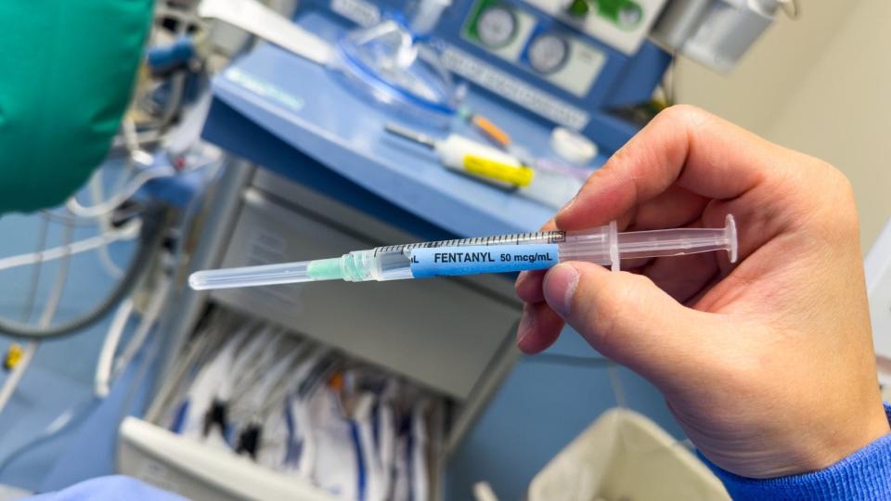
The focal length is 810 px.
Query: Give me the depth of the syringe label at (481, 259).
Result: About 24.1 centimeters.
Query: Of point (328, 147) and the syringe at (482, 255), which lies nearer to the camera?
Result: Pretty sure it's the syringe at (482, 255).
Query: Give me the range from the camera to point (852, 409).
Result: Approximately 22.5 centimeters.
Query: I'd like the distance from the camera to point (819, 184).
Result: It's roughly 24.0 centimeters from the lens.
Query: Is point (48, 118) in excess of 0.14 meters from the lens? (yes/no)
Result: yes
